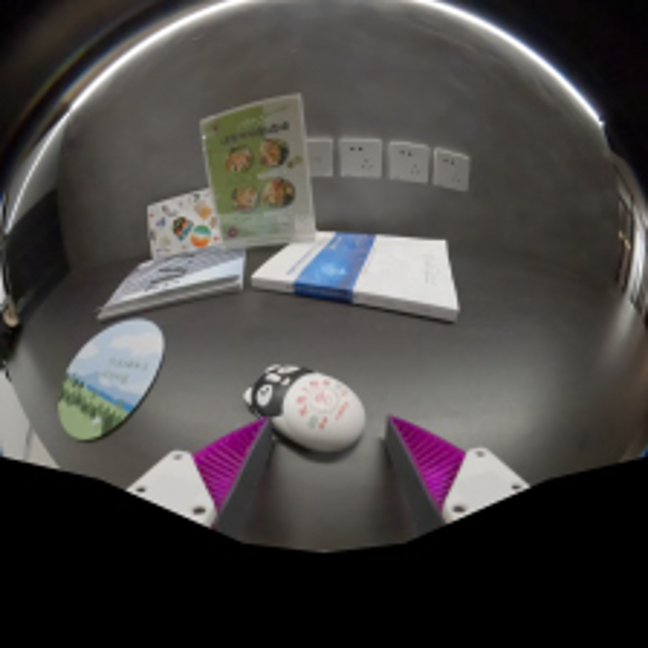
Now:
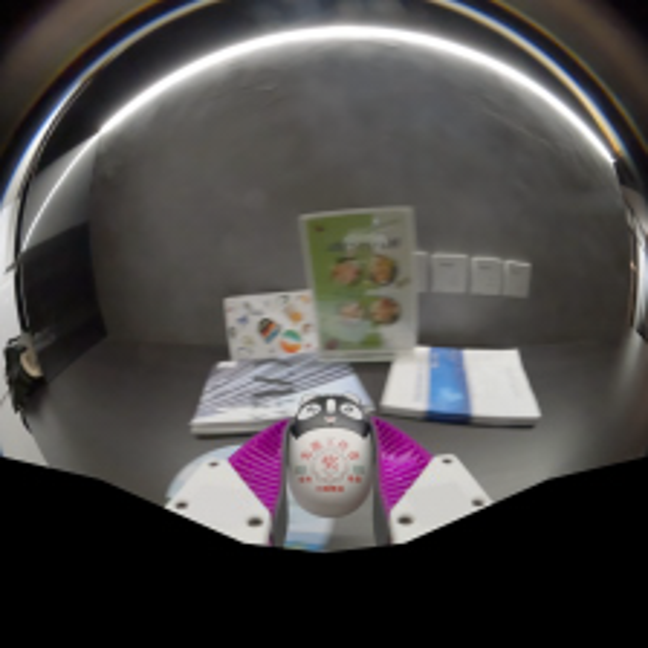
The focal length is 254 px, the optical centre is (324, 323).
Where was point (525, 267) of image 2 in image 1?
[461, 158]
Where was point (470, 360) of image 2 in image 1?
[379, 243]
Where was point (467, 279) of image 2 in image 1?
[383, 163]
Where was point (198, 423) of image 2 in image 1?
[103, 309]
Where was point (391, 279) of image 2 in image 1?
[282, 160]
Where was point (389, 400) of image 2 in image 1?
[260, 274]
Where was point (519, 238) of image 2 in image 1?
[451, 129]
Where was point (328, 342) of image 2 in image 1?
[228, 231]
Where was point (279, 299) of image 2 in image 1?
[190, 198]
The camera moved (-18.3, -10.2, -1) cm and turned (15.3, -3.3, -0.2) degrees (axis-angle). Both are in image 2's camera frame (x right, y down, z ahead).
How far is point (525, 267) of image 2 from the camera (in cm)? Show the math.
In image 1: (461, 158)
Lens distortion: too large to triangulate
Depth ≈ 47.7 cm
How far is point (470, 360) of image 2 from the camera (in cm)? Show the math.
In image 1: (379, 243)
Lens distortion: too large to triangulate
Depth ≈ 47.5 cm
